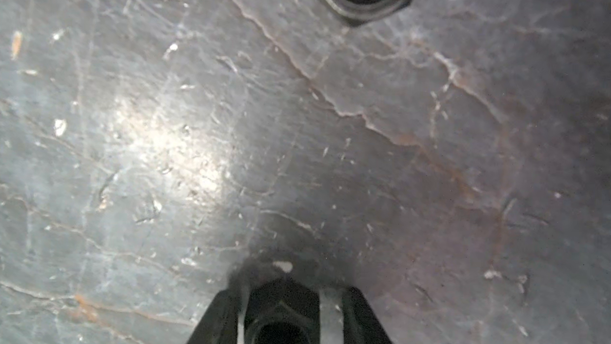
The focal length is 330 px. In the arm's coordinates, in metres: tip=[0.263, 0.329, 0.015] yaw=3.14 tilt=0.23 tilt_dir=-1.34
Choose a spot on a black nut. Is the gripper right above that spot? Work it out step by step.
Black nut: pixel (281, 333)
Going straight down, the gripper lands at: (292, 316)
Error right in the picture ≈ -0.003 m
Error up in the picture ≈ -0.003 m
Picture right, in the arm's axes = (cos(yaw), sin(yaw)) = (cos(3.14), sin(3.14)) = (-1.000, 0.002)
Picture up, in the arm's axes = (-sin(yaw), cos(yaw)) = (-0.002, -1.000)
Move = error right · picture right + error up · picture up = -0.003 · (-1.000, 0.002) + (-0.003) · (-0.002, -1.000) = (0.003, 0.003) m
New position = tip + move = (0.263, 0.329) + (0.003, 0.003) = (0.266, 0.332) m
Distance to move = √(0.003² + 0.003²) = 0.004 m
Lined up (within 0.02 m)? 0.004 < 0.02, so yes
